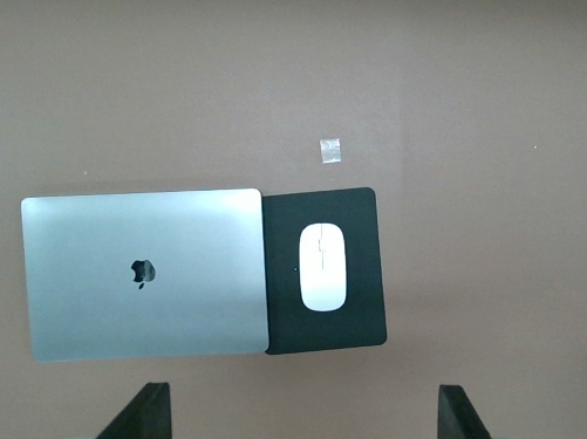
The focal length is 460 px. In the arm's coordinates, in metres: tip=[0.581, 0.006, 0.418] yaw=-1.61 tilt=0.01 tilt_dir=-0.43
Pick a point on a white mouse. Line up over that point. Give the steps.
White mouse: pixel (321, 241)
Where the gripper would land: (324, 248)
Error right in the image ≈ -0.004 m
Error up in the image ≈ 0.008 m
Image right, in the arm's axes = (cos(yaw), sin(yaw)) = (cos(-1.61), sin(-1.61)) = (-0.039, -0.999)
Image up, in the arm's axes = (-sin(yaw), cos(yaw)) = (0.999, -0.039)
Move = error right × image right + error up × image up = -0.004 × (-0.039, -0.999) + 0.008 × (0.999, -0.039) = (0.008, 0.004) m
Goal = tip + move = (0.581, 0.006) + (0.008, 0.004) = (0.589, 0.010) m
Distance to move = √(0.008² + 0.004²) = 0.009 m
Lined up already (within 0.02 m)? 0.009 < 0.02, so yes
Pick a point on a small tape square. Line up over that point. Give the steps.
Small tape square: pixel (328, 145)
Where the gripper would land: (324, 248)
Error right in the image ≈ 0.007 m
Error up in the image ≈ 0.130 m
Image right, in the arm's axes = (cos(yaw), sin(yaw)) = (cos(-1.61), sin(-1.61)) = (-0.039, -0.999)
Image up, in the arm's axes = (-sin(yaw), cos(yaw)) = (0.999, -0.039)
Move = error right × image right + error up × image up = 0.007 × (-0.039, -0.999) + 0.130 × (0.999, -0.039) = (0.130, -0.012) m
Goal = tip + move = (0.581, 0.006) + (0.130, -0.012) = (0.711, -0.006) m
Distance to move = √(0.130² + (-0.012)²) = 0.131 m
Lined up already (within 0.02 m)? 0.131 ≥ 0.02, so no
